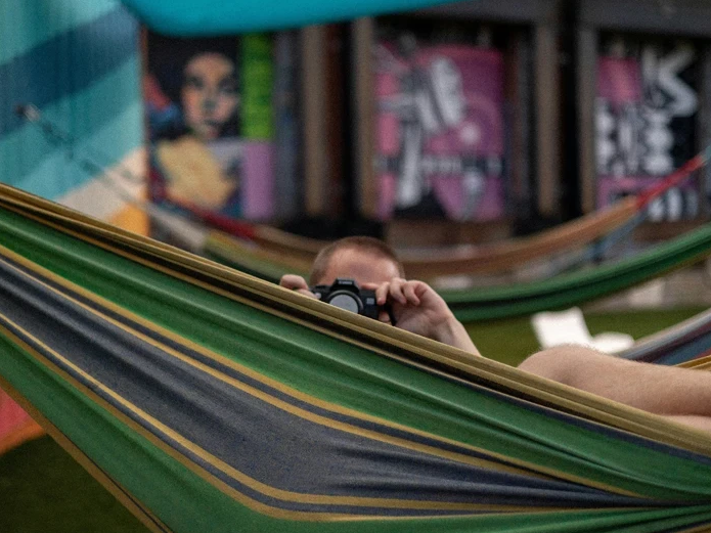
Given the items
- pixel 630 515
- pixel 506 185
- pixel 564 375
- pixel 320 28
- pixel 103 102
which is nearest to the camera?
pixel 630 515

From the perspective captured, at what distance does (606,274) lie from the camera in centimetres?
251

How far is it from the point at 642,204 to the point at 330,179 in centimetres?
237

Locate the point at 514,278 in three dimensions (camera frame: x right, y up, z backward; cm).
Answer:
(101, -8, -544)

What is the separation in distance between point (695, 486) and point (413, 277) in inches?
84.8

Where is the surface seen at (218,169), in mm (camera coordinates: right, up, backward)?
(-790, 560, -4874)

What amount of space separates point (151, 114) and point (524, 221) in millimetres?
2621

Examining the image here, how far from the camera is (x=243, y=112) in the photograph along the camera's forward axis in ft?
16.1

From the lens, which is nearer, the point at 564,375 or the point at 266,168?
the point at 564,375

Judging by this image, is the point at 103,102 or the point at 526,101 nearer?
the point at 103,102

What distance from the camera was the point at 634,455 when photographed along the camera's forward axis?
2.83ft

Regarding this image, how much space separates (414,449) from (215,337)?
240 mm

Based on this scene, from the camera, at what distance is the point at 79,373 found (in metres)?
0.90

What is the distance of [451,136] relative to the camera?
561cm

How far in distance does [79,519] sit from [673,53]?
5.92 metres

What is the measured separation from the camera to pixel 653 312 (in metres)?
5.26

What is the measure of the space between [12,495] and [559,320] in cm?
301

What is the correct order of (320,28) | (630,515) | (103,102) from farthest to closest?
(320,28)
(103,102)
(630,515)

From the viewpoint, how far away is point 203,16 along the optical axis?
319 cm

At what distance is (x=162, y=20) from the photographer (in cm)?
332

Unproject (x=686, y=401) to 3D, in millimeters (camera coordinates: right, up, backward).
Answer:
(361, -147, -933)

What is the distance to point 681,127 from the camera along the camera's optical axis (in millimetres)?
6410

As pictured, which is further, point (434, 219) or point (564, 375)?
point (434, 219)
